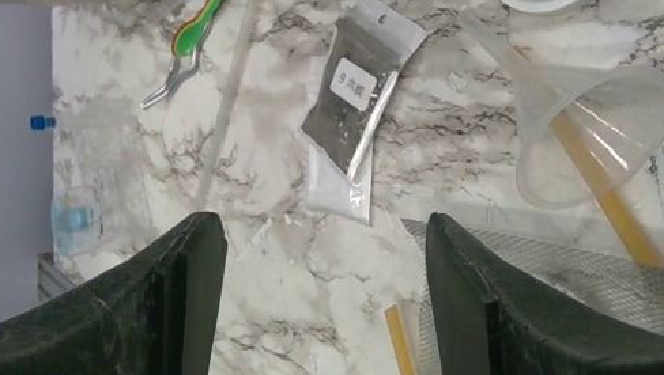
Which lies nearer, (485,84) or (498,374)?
(498,374)

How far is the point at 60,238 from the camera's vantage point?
71.4 cm

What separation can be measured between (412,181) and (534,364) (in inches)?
9.89

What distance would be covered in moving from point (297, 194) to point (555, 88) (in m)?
0.189

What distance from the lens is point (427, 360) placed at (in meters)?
0.315

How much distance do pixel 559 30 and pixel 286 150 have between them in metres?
0.199

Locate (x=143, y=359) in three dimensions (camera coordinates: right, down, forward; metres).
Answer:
(-0.029, 0.026, 0.092)

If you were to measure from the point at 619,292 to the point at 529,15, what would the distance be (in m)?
0.122

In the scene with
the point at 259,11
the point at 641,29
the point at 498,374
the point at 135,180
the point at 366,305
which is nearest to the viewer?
the point at 498,374

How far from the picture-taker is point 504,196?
0.896 ft

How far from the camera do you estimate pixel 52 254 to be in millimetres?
780

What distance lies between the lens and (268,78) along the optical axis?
398mm

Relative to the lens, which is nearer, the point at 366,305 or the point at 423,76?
the point at 423,76

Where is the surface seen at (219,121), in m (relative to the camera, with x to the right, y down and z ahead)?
(-0.085, -0.050, 0.448)

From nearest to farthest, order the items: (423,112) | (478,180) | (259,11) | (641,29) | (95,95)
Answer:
(641,29) → (478,180) → (423,112) → (259,11) → (95,95)

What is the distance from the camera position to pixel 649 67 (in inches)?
8.62

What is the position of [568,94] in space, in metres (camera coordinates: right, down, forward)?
(0.099, -0.039, 0.243)

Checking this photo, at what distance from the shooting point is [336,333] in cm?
37.2

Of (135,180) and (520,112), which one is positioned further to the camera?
(135,180)

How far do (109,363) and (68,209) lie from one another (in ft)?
2.164

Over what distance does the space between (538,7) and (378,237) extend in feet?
0.503

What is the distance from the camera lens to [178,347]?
0.110m

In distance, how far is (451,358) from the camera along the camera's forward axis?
0.114 m
